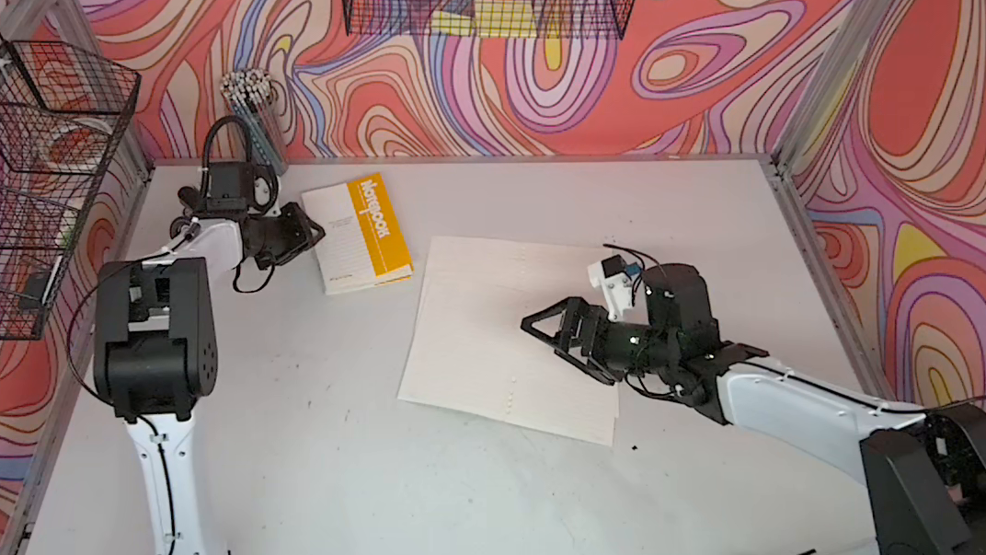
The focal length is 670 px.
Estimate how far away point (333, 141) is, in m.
1.235
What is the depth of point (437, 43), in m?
1.091
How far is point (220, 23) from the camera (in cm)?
105.0
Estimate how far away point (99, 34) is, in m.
1.045
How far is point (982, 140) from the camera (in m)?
0.815
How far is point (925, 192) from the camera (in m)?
0.915
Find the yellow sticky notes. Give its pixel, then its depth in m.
(486, 18), 0.837 m
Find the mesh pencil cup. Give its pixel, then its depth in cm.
(251, 91), 106.7 cm
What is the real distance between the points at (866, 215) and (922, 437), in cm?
64.7
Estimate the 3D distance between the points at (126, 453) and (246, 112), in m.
0.613
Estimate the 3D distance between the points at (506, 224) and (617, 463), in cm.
41.5
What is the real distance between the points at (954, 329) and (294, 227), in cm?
88.1
